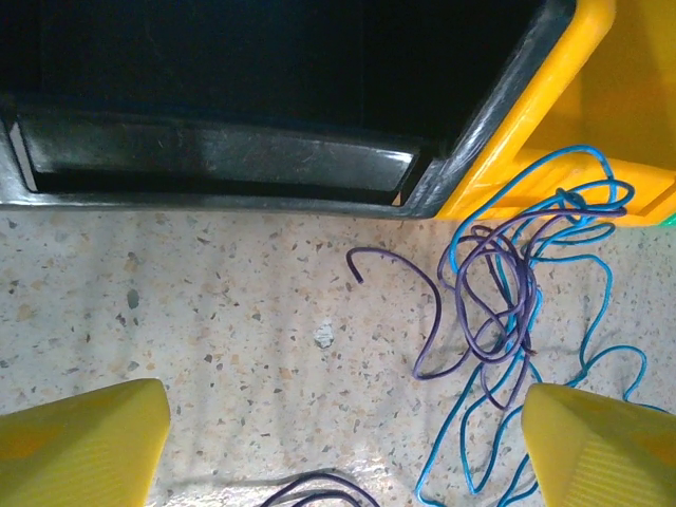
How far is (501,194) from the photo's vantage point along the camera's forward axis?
12.2 cm

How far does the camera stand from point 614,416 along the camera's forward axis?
0.07m

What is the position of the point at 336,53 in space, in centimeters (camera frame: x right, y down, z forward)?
(-0.1, -7.1, 14.5)

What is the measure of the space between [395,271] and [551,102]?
8.0 cm

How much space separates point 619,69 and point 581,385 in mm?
151

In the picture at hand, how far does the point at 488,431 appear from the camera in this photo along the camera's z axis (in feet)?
0.59

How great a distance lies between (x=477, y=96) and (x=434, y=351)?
0.10 meters

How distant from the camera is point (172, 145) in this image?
0.09 m

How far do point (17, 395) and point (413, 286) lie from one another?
13.1cm

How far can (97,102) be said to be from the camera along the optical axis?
0.08m

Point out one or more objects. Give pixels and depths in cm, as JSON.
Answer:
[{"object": "yellow bin", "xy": [623, 74], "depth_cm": 18.1}, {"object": "black bin", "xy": [265, 158], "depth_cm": 9.9}]

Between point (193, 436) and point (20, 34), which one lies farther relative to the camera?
point (193, 436)

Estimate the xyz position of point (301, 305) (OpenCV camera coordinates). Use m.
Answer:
(-0.013, 0.018, 0.144)

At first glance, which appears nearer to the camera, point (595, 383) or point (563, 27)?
point (563, 27)

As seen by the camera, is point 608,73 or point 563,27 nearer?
point 563,27

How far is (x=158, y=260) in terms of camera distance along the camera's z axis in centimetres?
12.5

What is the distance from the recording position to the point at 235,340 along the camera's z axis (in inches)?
5.29

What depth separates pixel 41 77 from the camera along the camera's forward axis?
108mm
